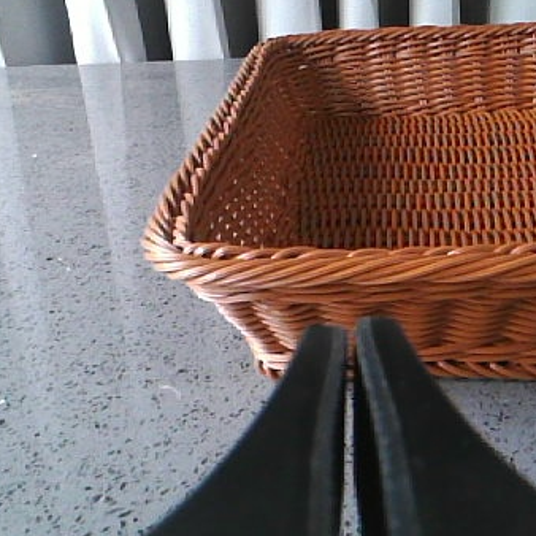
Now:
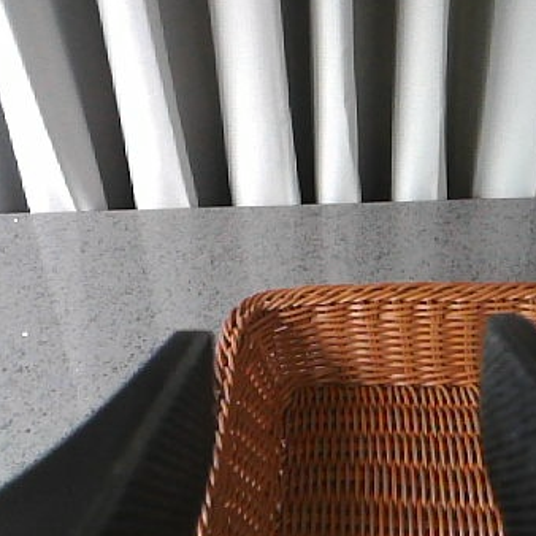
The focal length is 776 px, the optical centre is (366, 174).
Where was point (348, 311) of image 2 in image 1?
[366, 50]
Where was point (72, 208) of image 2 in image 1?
[116, 58]
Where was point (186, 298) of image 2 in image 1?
[219, 98]
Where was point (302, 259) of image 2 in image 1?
hidden
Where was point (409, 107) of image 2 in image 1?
out of view
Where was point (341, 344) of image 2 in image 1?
[360, 81]
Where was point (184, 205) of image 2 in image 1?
[218, 59]
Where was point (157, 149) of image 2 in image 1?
[194, 0]
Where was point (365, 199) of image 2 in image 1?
hidden
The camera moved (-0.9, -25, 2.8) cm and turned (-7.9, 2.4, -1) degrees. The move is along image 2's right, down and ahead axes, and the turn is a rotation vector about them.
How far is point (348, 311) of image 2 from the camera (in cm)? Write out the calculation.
In image 1: (366, 50)
Lens distortion: small
Corrected for the turn = (366, 50) rotated by (7.9, -2.4, 1) degrees = (336, -63)
Disparity in y = -63 - 311 = -374 px
Pixels from centre = -63 - 174 = -237 px
Depth = (focal length * move down - pixels from centre * move ahead) / disparity = (776 * (-25) - (-237) * 2.8) / (-374) = (-19400 - (-663.6)) / (-374) = -18736.4 / (-374) = 50.1 cm
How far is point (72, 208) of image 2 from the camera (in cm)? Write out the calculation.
In image 1: (116, 58)
Lens distortion: small
Corrected for the turn = (116, 58) rotated by (7.9, -2.4, 1) degrees = (74, -62)
Disparity in y = -62 - 208 = -270 px
Pixels from centre = -62 - 174 = -236 px
Depth = (focal length * move down - pixels from centre * move ahead) / disparity = (776 * (-25) - (-236) * 2.8) / (-270) = (-19400 - (-660.8)) / (-270) = -18739.2 / (-270) = 69.4 cm
